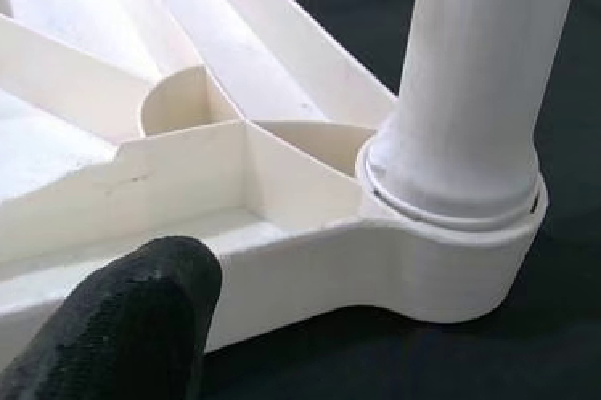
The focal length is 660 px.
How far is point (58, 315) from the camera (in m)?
0.07
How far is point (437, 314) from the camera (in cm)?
19.6
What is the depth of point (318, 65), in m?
0.26
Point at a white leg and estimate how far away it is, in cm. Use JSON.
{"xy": [453, 159], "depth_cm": 17.0}
